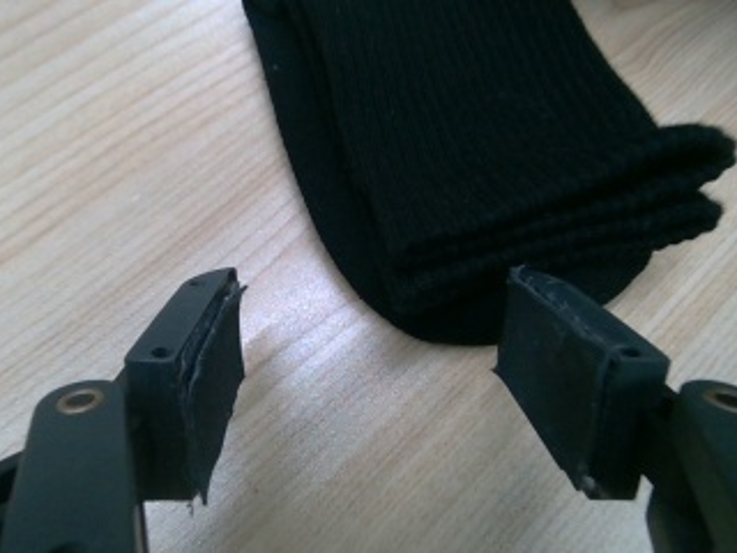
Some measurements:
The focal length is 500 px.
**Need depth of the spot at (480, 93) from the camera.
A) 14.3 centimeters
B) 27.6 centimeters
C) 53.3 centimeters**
A)

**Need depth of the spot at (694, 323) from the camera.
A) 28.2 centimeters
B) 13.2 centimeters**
B)

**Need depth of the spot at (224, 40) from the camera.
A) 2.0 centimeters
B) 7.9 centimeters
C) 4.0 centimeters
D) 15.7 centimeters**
D)

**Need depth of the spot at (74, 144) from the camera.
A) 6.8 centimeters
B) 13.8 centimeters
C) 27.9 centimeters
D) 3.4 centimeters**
B)

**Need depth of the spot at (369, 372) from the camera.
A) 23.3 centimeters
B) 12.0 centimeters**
B)

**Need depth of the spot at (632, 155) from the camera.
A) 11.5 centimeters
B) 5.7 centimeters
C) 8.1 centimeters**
A)

